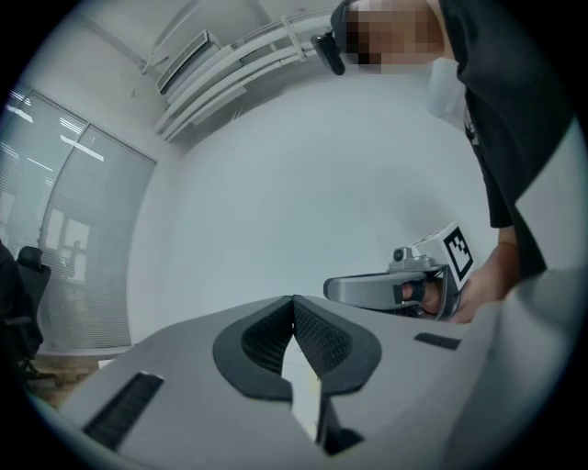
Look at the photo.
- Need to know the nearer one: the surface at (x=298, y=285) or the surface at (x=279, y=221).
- the surface at (x=298, y=285)
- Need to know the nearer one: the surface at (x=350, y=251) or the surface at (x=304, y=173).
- the surface at (x=350, y=251)
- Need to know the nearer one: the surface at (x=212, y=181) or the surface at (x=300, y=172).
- the surface at (x=300, y=172)
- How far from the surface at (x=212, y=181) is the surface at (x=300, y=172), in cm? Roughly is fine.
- 75 centimetres
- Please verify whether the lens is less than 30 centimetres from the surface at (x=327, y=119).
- no
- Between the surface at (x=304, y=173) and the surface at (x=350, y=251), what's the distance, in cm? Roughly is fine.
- 43 centimetres
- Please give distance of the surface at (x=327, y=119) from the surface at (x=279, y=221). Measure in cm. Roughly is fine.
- 69 centimetres
